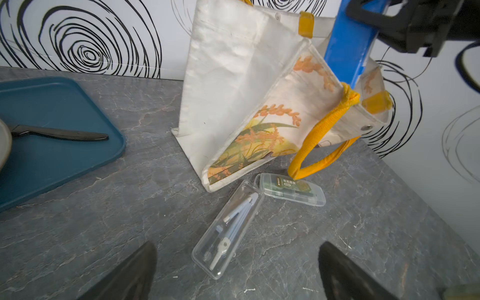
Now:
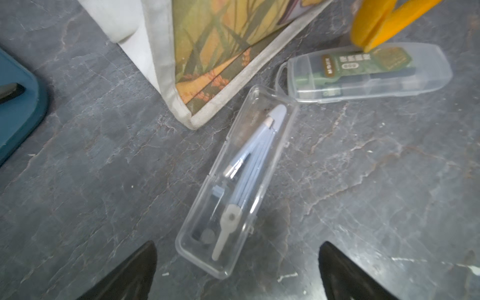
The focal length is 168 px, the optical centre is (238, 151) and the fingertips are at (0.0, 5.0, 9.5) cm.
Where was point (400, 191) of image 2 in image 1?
[307, 251]
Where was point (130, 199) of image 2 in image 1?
[161, 223]
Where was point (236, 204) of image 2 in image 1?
[228, 238]
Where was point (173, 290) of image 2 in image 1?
[178, 289]
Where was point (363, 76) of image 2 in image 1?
[292, 190]
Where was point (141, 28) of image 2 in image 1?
[193, 135]
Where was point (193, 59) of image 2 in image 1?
[224, 160]
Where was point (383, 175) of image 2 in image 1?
[300, 241]
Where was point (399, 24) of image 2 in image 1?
[305, 174]
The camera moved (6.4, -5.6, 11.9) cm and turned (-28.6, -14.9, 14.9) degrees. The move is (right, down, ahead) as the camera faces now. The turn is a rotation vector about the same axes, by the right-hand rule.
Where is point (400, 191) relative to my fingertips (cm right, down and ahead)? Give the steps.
Same point in image 1: (307, 251)
Lens distortion: small, but non-square pixels can throw off triangulation
Estimated depth ≈ 13.3 cm
Right of the camera ≈ 12.9 cm
Down from the camera ≈ 3.0 cm
Offset = (right, down, depth) - fingertips = (12.9, 3.0, 13.3) - (0.0, 5.0, 9.5) = (12.9, -2.0, 3.8) cm
Would closing now pinch that exact spot? no
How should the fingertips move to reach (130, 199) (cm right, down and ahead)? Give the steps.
Same point in image 1: (161, 223)
Lens distortion: small
With the camera's turn undone = (161, 223) rotated by (28.6, 14.9, -14.9) degrees = (221, 143)
Shift in x = 221 - 130 = 91 px
Pixels from centre = 221 - 238 = -17 px
Depth = (focal length * move right - pixels from centre * move ahead) / shift = (168 * 6.4 - (-17) * 11.9) / 91 = (1075.2 - (-202.3)) / 91 = 1277.5 / 91 = 14.0 cm
Right of the camera ≈ -9.0 cm
Down from the camera ≈ 3.8 cm
Offset = (right, down, depth) - fingertips = (-9.0, 3.8, 14.0) - (0.0, 5.0, 9.5) = (-9.0, -1.2, 4.5) cm
Would closing now pinch that exact spot? no
